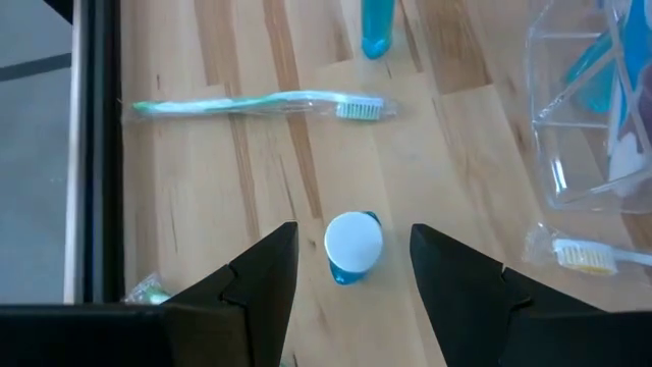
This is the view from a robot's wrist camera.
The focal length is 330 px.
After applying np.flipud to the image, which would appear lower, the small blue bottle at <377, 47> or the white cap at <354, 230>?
The small blue bottle

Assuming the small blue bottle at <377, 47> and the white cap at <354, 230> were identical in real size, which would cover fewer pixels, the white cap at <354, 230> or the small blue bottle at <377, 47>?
The small blue bottle

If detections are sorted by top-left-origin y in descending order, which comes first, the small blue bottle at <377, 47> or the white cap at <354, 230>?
The white cap

